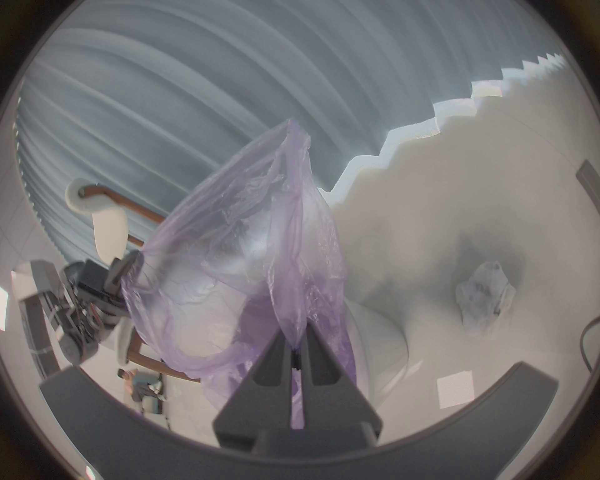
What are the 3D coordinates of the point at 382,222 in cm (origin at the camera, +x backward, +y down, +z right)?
(-38.2, -5.0, 21.1)

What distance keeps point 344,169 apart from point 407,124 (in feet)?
0.941

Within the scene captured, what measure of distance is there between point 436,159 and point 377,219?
23.4 centimetres

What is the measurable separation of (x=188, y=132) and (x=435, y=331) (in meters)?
0.795

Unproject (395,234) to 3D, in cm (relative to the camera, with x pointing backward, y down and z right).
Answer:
(-34.3, -1.7, 22.3)

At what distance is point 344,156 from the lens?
1.716ft

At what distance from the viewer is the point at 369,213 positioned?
42.4cm

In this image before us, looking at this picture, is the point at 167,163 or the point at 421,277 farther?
the point at 167,163

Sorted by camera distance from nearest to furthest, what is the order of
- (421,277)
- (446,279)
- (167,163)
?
(446,279) < (421,277) < (167,163)

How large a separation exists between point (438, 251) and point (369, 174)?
33.5cm

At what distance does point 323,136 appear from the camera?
0.465 metres

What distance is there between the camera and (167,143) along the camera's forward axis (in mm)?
439

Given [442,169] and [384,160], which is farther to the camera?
[384,160]

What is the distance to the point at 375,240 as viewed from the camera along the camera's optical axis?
0.378 meters

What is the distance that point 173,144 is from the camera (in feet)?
1.482

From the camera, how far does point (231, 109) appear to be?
0.390m

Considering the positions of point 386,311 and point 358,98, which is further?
point 358,98

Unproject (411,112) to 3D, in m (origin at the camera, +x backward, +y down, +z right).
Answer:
(-0.367, -0.419, 0.365)

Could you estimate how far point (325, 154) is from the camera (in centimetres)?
49.0

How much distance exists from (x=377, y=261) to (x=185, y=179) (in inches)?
27.52

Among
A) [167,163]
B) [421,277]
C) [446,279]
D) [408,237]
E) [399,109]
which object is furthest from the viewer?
[167,163]

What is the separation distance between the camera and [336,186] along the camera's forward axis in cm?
56.1

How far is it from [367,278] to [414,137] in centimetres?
46.5
